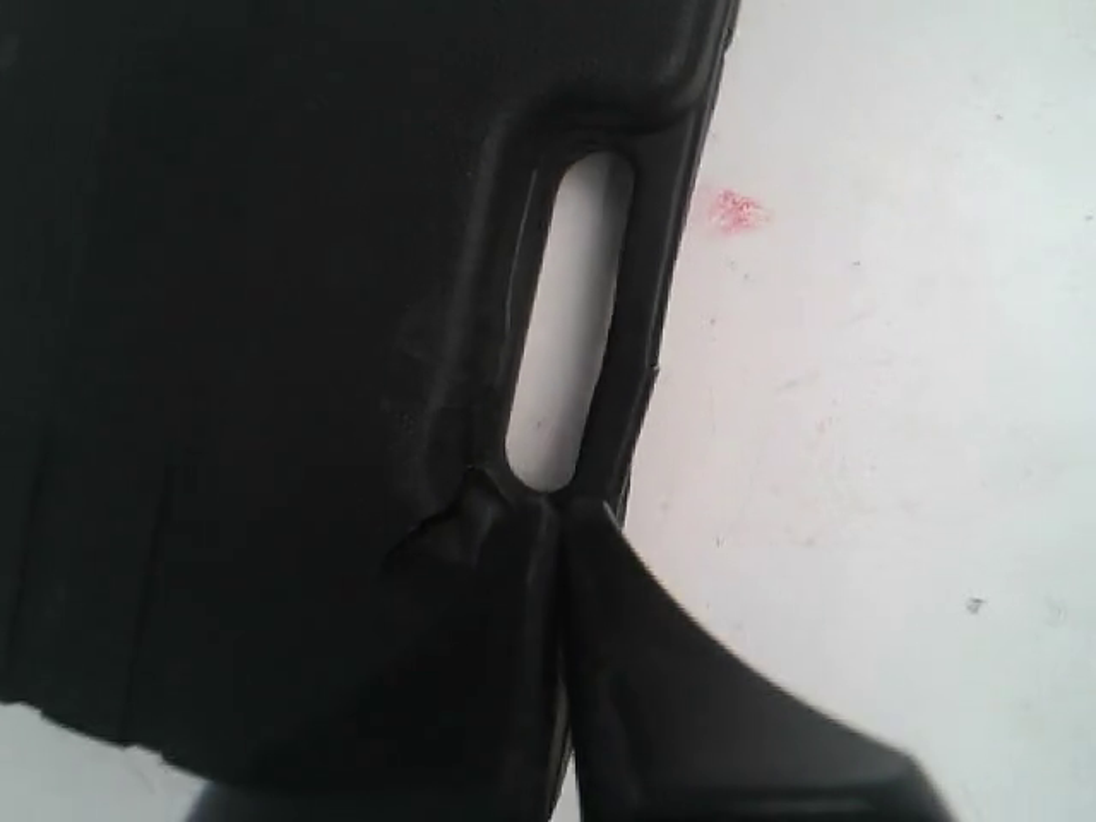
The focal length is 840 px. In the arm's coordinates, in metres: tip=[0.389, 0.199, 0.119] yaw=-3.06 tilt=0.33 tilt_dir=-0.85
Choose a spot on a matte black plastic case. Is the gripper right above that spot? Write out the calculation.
Matte black plastic case: pixel (283, 572)
Where the gripper would land: (623, 472)
Offset right in the image ≈ -0.085 m
Offset up in the image ≈ -0.027 m
Image right, in the arm's axes = (cos(yaw), sin(yaw)) = (cos(-3.06), sin(-3.06)) = (-0.997, -0.082)
Image up, in the arm's axes = (-sin(yaw), cos(yaw)) = (0.082, -0.997)
Move = offset right * image right + offset up * image up = -0.085 * (-0.997, -0.082) + (-0.027) * (0.082, -0.997) = (0.083, 0.034) m
New position = tip + move = (0.389, 0.199) + (0.083, 0.034) = (0.472, 0.233) m
Length of the move = sqrt(0.083^2 + 0.034^2) = 0.090 m
Lined up (within 0.02 m)? 0.090 >= 0.02, so no
